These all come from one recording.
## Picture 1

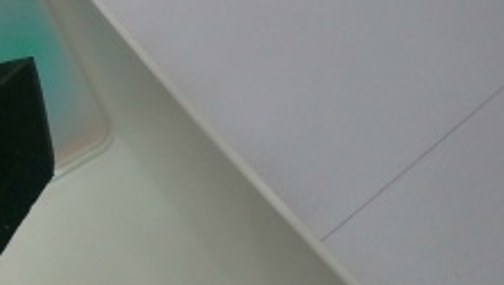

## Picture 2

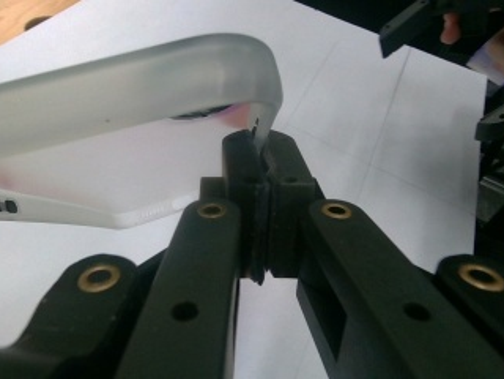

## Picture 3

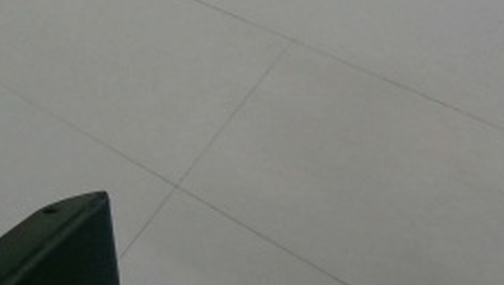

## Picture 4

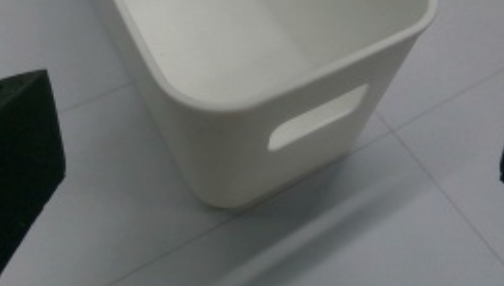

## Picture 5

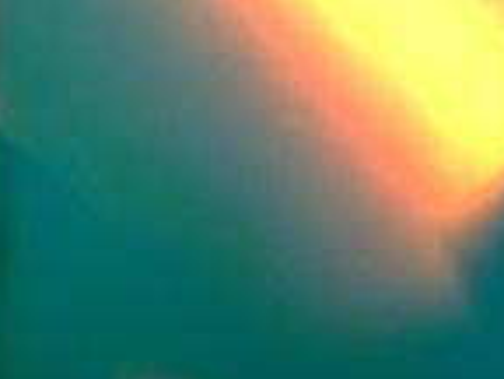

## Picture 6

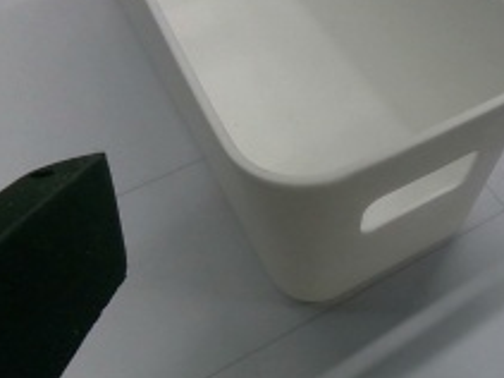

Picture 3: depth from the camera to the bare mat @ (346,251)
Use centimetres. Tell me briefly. Somewhere near 18 centimeters.
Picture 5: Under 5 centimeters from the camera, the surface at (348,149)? no
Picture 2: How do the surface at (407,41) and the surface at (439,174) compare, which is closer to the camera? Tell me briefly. the surface at (407,41)
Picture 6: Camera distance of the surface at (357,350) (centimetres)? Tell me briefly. It's roughly 19 centimeters from the lens.
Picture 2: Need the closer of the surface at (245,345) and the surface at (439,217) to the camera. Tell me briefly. The surface at (245,345) is nearer the lens.
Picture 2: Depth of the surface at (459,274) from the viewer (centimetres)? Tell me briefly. Depth: 7 centimeters.
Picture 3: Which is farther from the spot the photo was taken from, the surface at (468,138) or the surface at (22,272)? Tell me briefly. The surface at (468,138) is farther.
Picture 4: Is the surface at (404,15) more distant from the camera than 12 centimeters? yes
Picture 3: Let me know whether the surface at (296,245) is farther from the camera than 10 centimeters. yes
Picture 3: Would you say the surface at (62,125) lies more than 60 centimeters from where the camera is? no
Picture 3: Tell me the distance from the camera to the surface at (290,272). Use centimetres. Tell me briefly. It's 18 centimeters away.
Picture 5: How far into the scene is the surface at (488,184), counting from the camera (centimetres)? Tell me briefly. It's roughly 8 centimeters from the lens.
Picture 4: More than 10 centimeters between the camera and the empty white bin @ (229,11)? yes
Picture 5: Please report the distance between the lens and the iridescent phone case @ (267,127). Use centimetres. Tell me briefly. Close to 8 centimeters.
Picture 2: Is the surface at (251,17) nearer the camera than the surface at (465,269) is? no
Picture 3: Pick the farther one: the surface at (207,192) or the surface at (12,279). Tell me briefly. Farther: the surface at (207,192)
